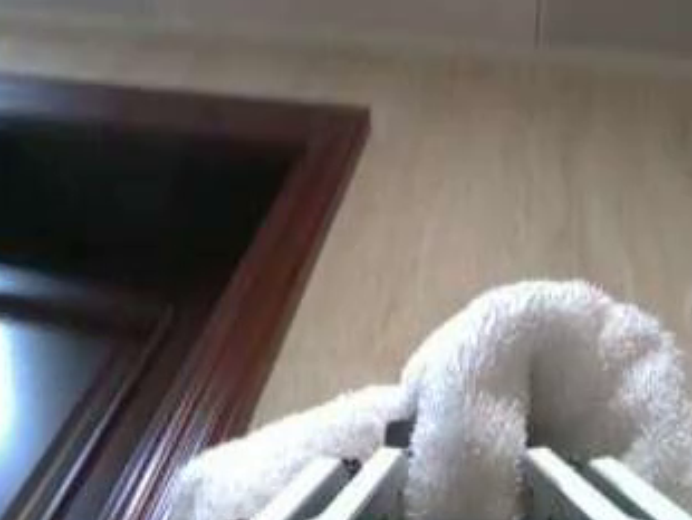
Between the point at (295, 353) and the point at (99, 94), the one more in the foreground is the point at (295, 353).
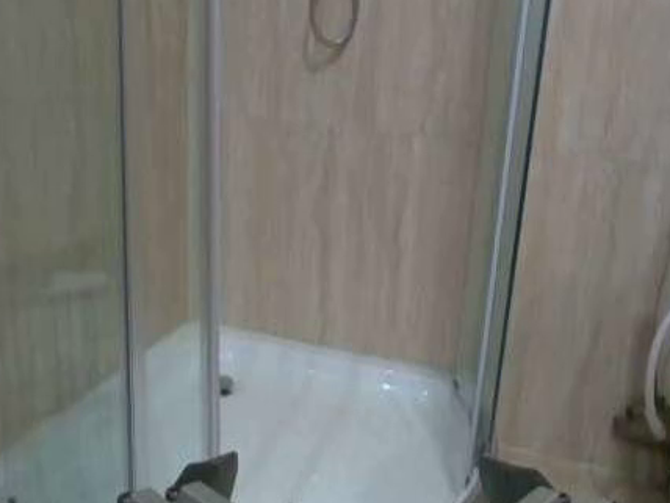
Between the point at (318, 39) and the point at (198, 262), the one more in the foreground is the point at (198, 262).
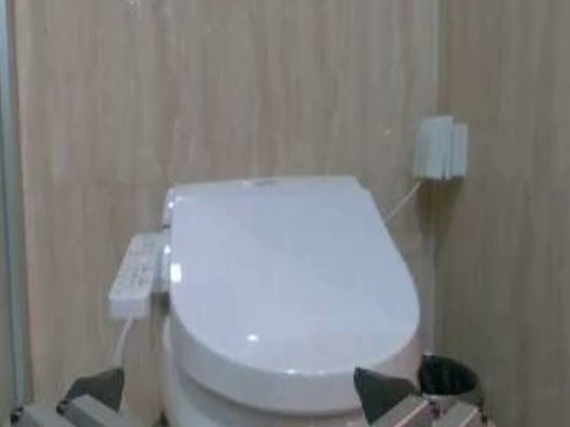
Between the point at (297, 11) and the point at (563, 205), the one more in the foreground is the point at (563, 205).
